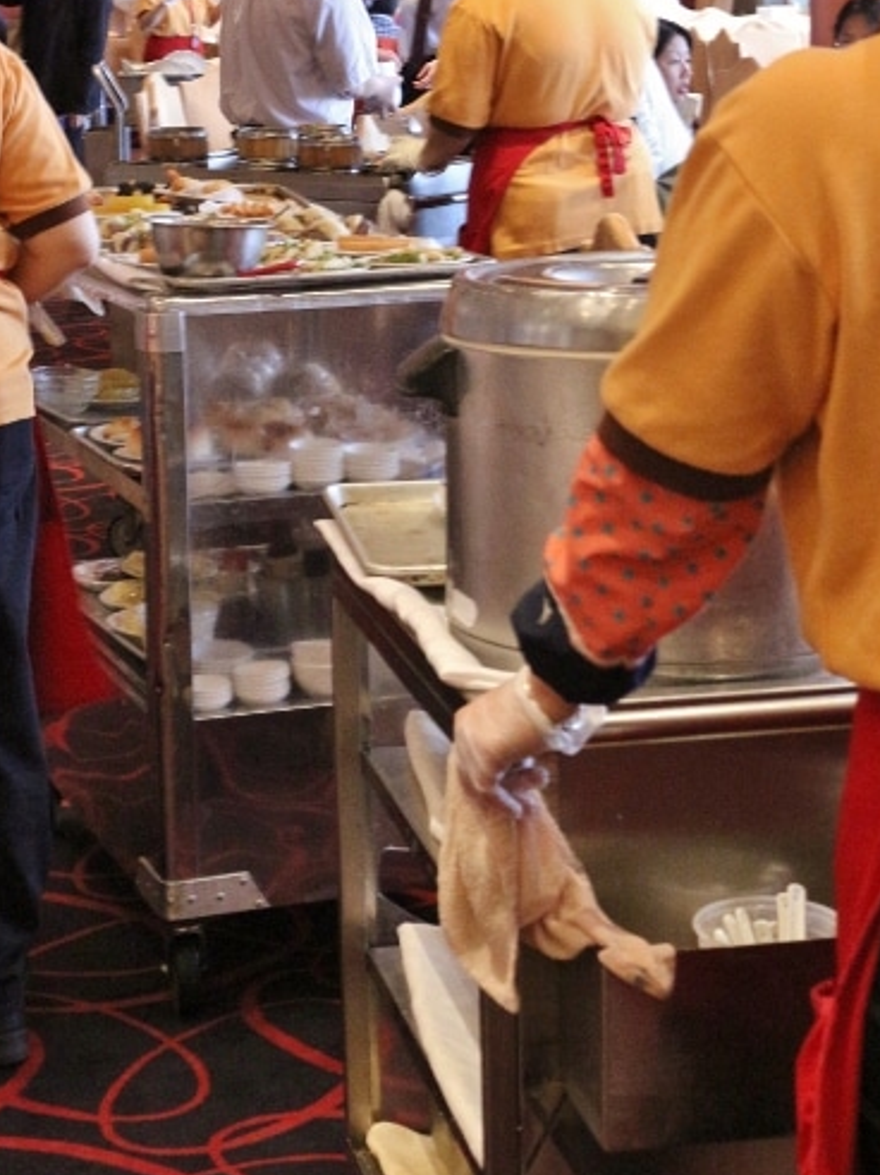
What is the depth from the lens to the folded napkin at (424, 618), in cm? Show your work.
Edge pixels: (318, 521), (487, 691)
Actual span parallel to the image plane: about 19.3 cm
Apparent span = sqrt((487 - 318)^2 + (691 - 521)^2) = 240 px
Focal length: about 2330 px
Distance from the camera = focal length * actual span / apparent span = 2330 * 19.3 / 240 = 187.4 cm
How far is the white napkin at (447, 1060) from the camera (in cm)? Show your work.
Edge pixels: (428, 924), (476, 1164)
Actual span parallel to the image plane: about 21.9 cm
Apparent span = sqrt((476 - 428)^2 + (1164 - 924)^2) = 245 px
Distance from the camera = focal length * actual span / apparent span = 2330 * 21.9 / 245 = 208.3 cm
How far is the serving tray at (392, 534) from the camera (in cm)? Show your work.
Edge pixels: (327, 512), (446, 512)
Actual span parallel to the image plane: about 11.6 cm
Apparent span = 446 - 327 = 119 px
Distance from the camera = focal length * actual span / apparent span = 2330 * 11.6 / 119 = 227.1 cm
